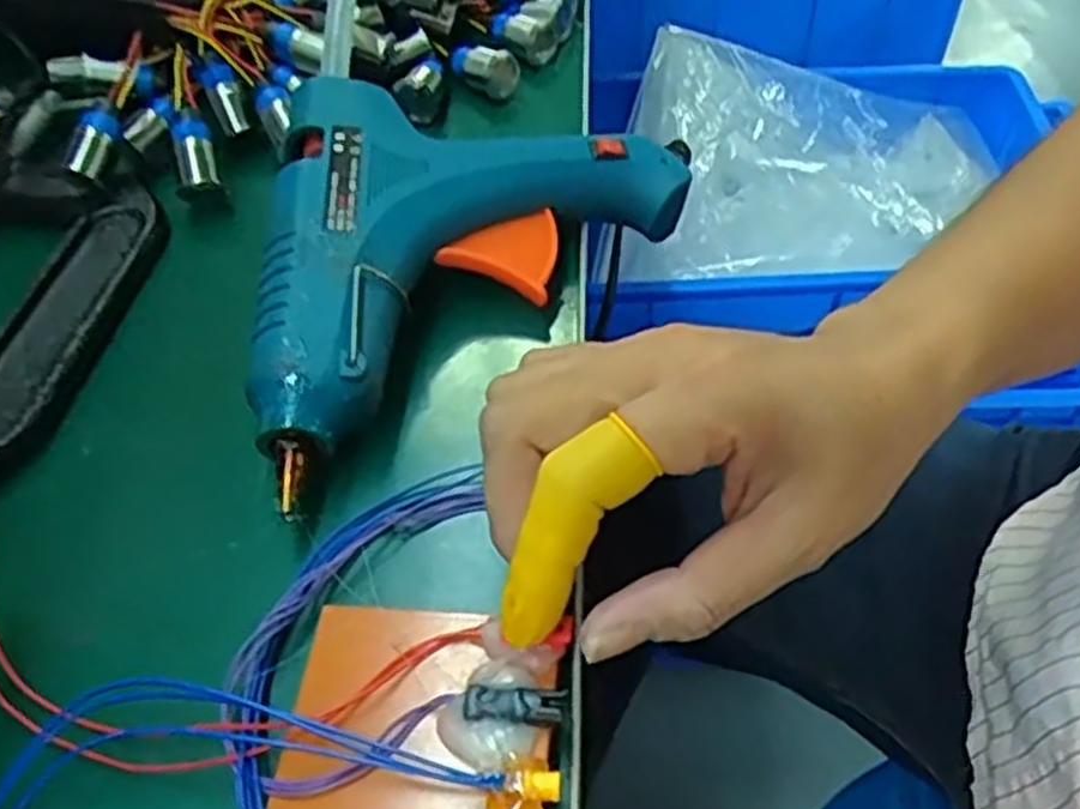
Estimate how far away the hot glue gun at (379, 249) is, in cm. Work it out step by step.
Opposite edges: (271, 213), (681, 213)
True size ~ 15.3 cm
Apparent size = 681 - 271 = 410 px
Focal length ~ 940 px
Depth = focal length * true size / apparent size = 940 * 15.3 / 410 = 35.1 cm
